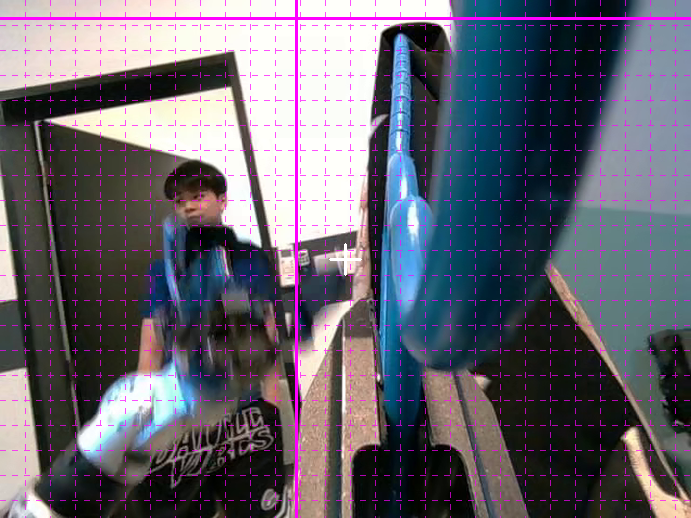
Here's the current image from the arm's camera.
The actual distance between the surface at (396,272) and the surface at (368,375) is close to 2.2 centimetres.
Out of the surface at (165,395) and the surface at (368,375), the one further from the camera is the surface at (165,395).
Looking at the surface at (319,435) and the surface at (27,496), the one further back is the surface at (27,496).
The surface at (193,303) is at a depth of 27.9 centimetres.
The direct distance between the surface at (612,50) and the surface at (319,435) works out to 6.3 centimetres.
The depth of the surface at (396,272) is 6.2 centimetres.
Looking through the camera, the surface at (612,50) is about 4.4 centimetres away.
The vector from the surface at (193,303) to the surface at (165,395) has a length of 8.1 centimetres.
